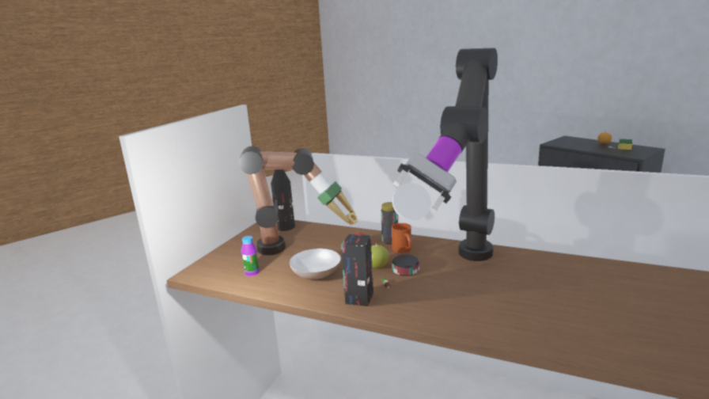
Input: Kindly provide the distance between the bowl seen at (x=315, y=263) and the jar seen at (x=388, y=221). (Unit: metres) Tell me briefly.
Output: roughly 0.29 m
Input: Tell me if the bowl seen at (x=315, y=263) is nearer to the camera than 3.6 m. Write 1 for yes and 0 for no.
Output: 1
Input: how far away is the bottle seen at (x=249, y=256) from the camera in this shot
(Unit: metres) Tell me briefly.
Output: Maybe 1.44 m.
